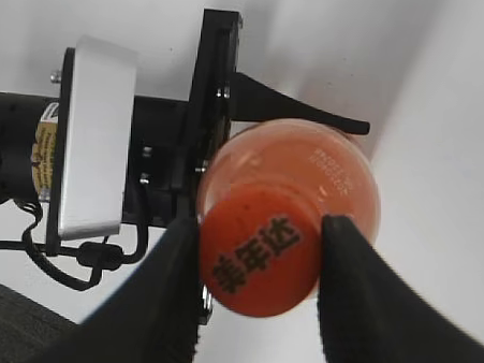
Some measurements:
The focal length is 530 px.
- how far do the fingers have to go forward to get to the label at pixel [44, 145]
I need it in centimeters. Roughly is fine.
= 13
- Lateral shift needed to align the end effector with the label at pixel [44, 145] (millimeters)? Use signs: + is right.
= -102
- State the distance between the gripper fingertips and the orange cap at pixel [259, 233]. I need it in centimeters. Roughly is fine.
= 1
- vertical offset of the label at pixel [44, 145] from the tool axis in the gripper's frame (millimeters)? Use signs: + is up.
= -31
